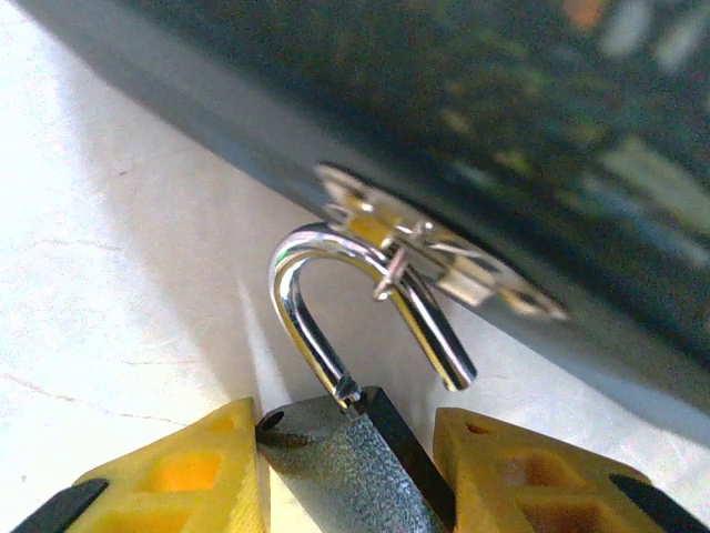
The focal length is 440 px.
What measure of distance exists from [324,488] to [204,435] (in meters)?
0.02

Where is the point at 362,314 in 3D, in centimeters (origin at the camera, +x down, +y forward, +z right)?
(1.0, 9.7, 0.3)

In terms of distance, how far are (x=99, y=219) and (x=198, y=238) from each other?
0.073ft

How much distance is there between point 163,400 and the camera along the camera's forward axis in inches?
3.77

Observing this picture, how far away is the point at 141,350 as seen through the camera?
0.314 feet

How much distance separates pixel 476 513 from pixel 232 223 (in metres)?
0.07

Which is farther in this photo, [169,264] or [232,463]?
[169,264]

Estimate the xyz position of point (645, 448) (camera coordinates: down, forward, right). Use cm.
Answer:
(4.1, 9.9, 6.8)

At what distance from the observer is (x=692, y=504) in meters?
0.10

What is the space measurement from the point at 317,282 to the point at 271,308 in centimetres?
1.2

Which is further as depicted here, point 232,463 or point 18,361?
point 18,361

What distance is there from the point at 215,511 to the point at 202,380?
43 millimetres

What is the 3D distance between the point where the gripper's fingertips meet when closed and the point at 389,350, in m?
0.02

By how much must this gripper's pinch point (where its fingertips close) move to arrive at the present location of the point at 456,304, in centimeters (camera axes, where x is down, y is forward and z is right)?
(-2.7, 0.6, 2.3)

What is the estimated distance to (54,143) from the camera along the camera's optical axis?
96mm

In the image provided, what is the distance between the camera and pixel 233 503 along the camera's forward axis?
61 millimetres

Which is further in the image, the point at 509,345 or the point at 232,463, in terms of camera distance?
the point at 509,345

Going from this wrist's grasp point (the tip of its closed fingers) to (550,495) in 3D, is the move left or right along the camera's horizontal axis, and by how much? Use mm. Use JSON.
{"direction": "right", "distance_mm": 26}

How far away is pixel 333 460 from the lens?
0.07 metres

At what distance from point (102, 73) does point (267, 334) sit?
69 millimetres

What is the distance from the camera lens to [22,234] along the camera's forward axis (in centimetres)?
9.5

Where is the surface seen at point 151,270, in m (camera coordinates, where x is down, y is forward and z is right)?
(0.001, 0.096, -0.044)

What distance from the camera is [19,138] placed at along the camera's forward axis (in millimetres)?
96

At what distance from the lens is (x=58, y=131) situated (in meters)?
0.10
